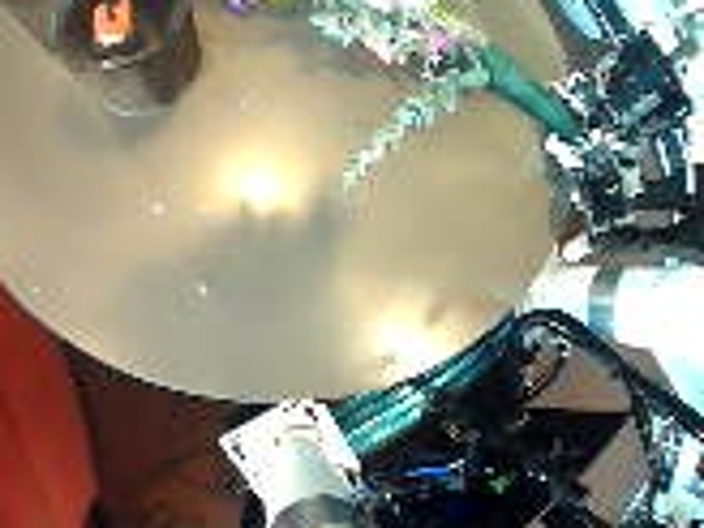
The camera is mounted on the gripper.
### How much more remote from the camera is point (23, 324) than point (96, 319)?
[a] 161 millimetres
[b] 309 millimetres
[b]

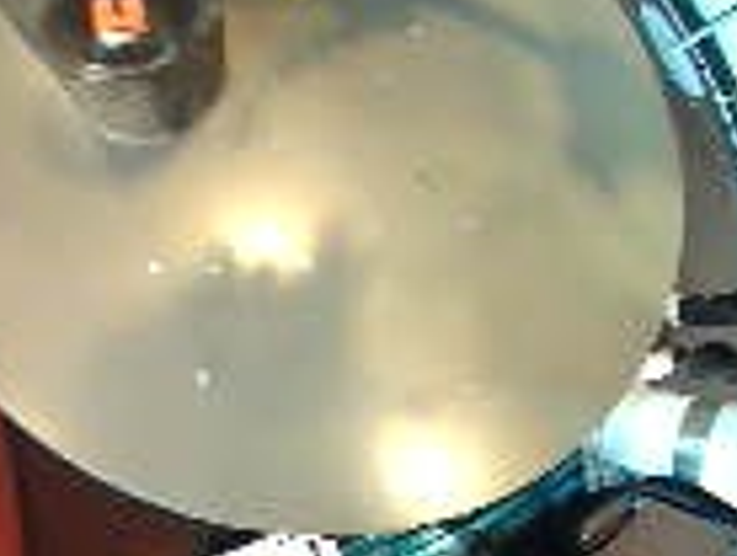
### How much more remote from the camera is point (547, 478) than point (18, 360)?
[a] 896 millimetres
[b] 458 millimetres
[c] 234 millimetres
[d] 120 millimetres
[c]

